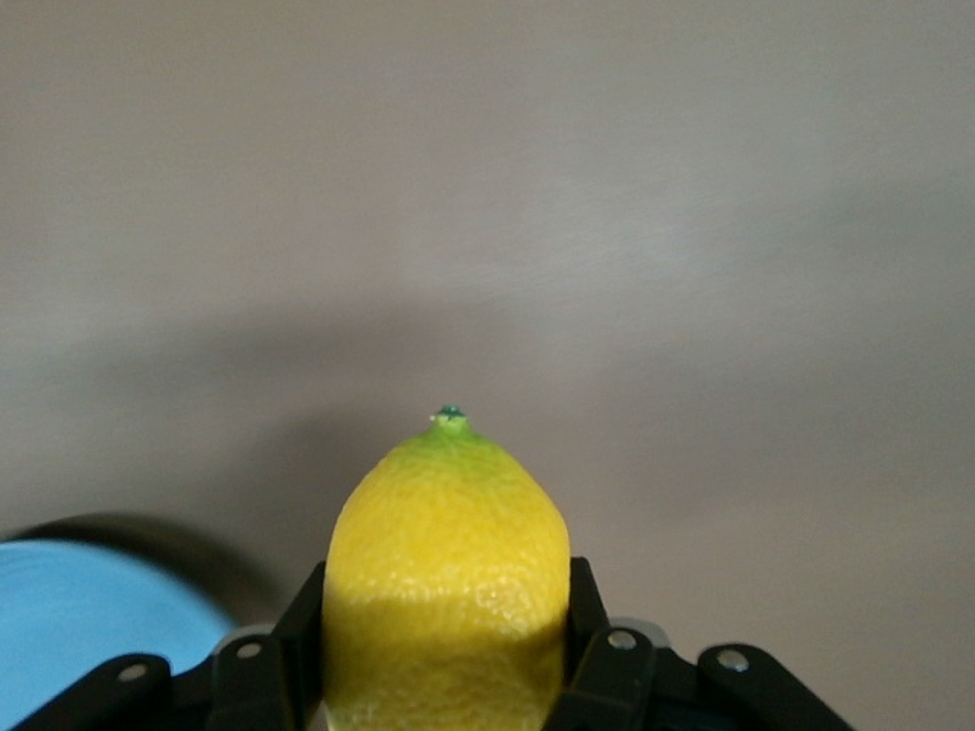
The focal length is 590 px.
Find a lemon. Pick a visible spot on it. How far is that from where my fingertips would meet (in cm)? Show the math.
Where the fingertips would meet: pixel (452, 582), depth ≈ 16.4 cm
Lemon: pixel (445, 597), depth ≈ 11.0 cm
Ahead = object depth - fingertip depth = 11.0 - 16.4 = -5.4 cm
Right of the fingertips ≈ 0.2 cm
Down from the fingertips ≈ -1.7 cm
Straight-line distance = √(ahead² + right² + down²) = √((-5.4)² + 0.2² + (-1.7)²) = 5.7 cm
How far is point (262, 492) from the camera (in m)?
0.273
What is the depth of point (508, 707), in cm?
11.0
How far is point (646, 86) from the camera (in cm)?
26.1
